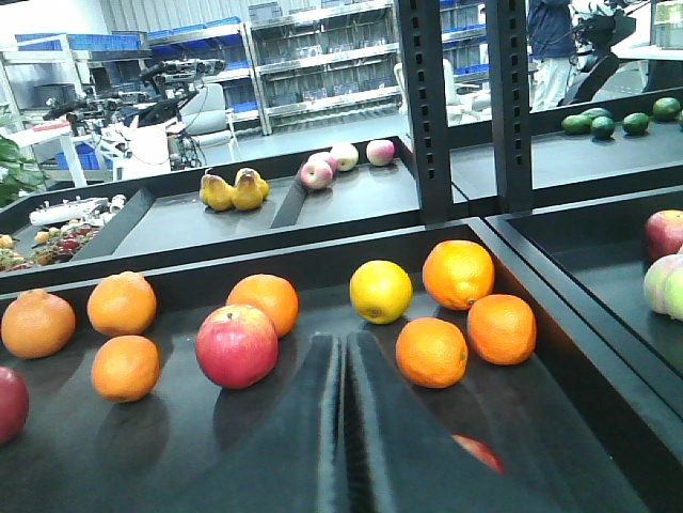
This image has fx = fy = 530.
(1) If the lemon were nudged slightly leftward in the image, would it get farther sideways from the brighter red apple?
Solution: No
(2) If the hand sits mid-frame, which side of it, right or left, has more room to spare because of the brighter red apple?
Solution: Right
